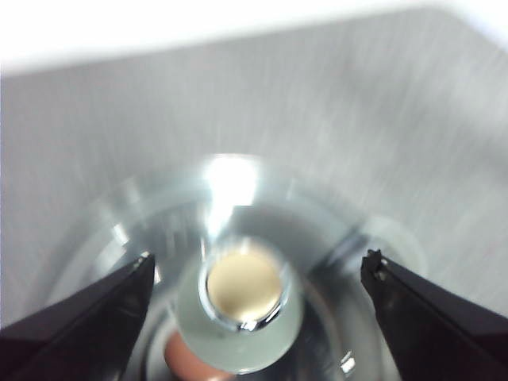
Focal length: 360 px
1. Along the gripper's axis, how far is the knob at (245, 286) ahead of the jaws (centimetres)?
around 3.9 centimetres
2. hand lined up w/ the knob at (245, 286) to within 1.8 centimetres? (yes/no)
no
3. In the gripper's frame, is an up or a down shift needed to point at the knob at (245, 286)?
down
